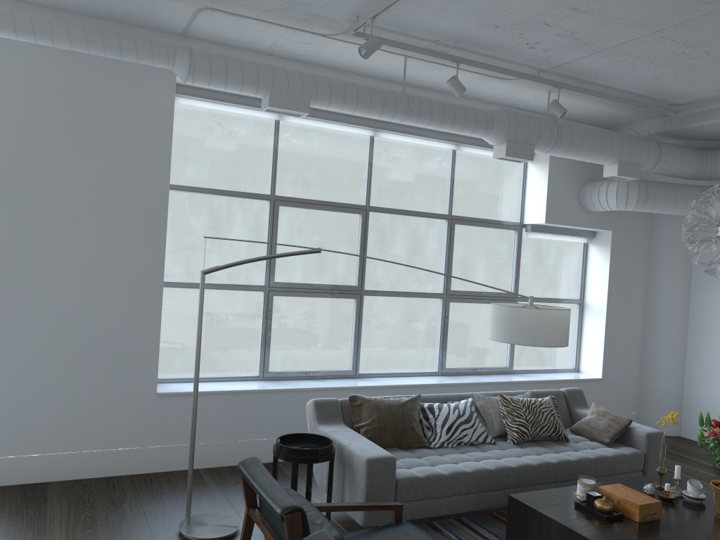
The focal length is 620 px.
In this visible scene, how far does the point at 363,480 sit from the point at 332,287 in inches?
88.9

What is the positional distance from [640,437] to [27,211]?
464 cm

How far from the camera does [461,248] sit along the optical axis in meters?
25.9

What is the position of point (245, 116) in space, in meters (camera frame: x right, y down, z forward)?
(-3.73, -5.02, 20.36)

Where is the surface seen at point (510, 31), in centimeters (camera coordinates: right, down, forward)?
(99, -156, 410)

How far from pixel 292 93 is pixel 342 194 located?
18866mm

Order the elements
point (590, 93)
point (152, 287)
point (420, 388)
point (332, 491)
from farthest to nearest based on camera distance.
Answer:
point (420, 388) → point (590, 93) → point (152, 287) → point (332, 491)

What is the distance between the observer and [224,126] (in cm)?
1922

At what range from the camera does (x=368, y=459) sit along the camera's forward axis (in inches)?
141

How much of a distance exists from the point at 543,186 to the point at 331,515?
386 centimetres

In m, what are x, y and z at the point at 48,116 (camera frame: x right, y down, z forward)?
(-2.11, -1.04, 4.22)

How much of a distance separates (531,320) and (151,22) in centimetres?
326

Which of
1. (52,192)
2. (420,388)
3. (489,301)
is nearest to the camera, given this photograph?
(52,192)

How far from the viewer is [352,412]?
433cm

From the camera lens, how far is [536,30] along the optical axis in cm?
405

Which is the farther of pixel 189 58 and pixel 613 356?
pixel 613 356

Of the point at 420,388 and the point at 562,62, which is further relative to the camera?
the point at 420,388

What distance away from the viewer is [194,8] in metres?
4.04

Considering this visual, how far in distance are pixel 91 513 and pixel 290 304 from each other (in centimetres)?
1713

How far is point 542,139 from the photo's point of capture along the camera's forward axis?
520 centimetres

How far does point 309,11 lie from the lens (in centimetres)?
398

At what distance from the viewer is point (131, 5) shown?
13.4ft

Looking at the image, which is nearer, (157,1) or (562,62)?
(157,1)
